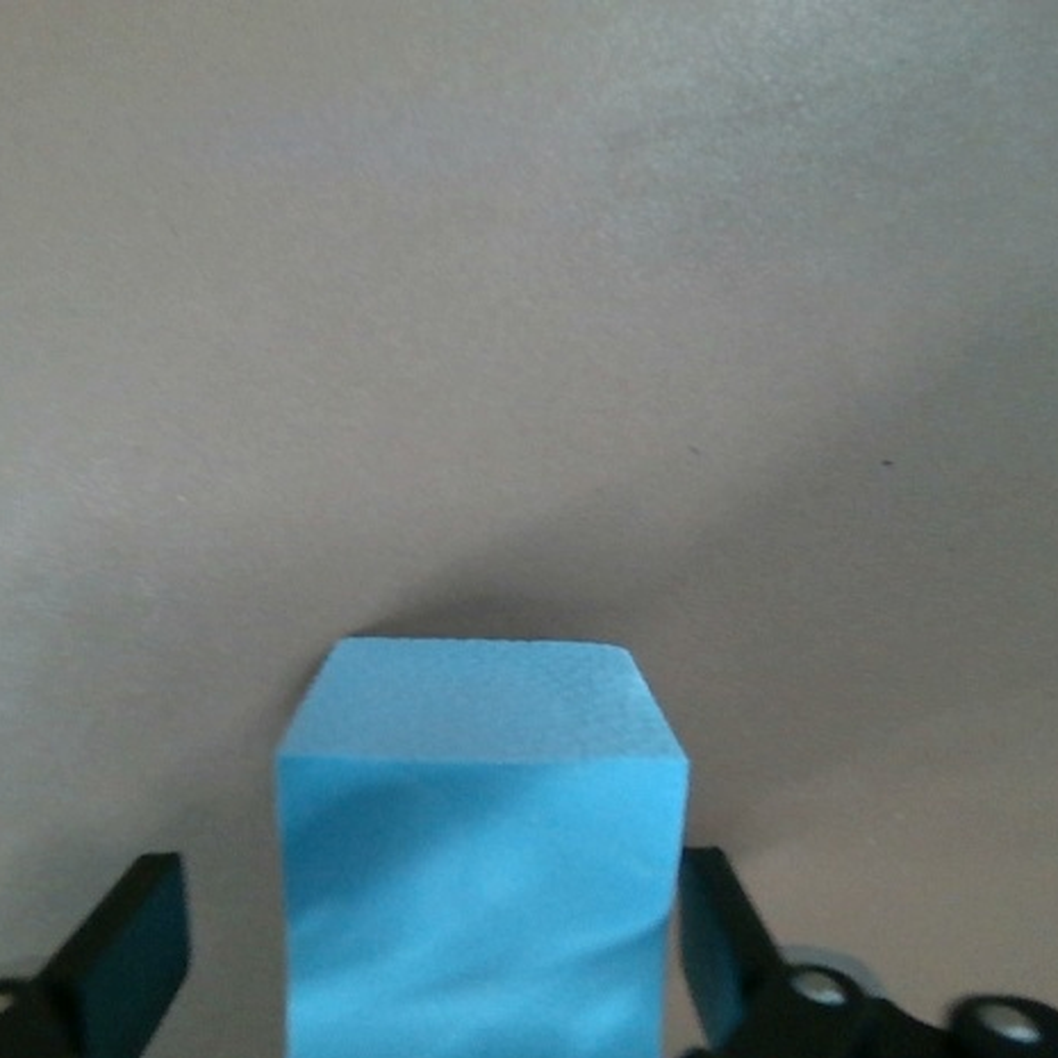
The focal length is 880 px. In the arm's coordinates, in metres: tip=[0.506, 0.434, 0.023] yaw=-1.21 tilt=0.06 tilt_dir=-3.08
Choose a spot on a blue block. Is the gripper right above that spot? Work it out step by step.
Blue block: pixel (483, 888)
Spot straight below the gripper: (434, 870)
Error right in the picture ≈ 0.010 m
Error up in the picture ≈ 0.017 m (measured in the arm's xy plane; from this camera angle, the point appears below the landing spot)
Picture right, in the arm's axes = (cos(yaw), sin(yaw)) = (cos(-1.21), sin(-1.21)) = (0.353, -0.936)
Picture up, in the arm's axes = (-sin(yaw), cos(yaw)) = (0.936, 0.353)
Move = error right × picture right + error up × picture up = 0.010 × (0.353, -0.936) + 0.017 × (0.936, 0.353) = (0.019, -0.003) m
New position = tip + move = (0.506, 0.434) + (0.019, -0.003) = (0.525, 0.431) m
Length of the move = √(0.019² + (-0.003)²) = 0.019 m
Lined up (within 0.02 m)? 0.019 < 0.02, so yes
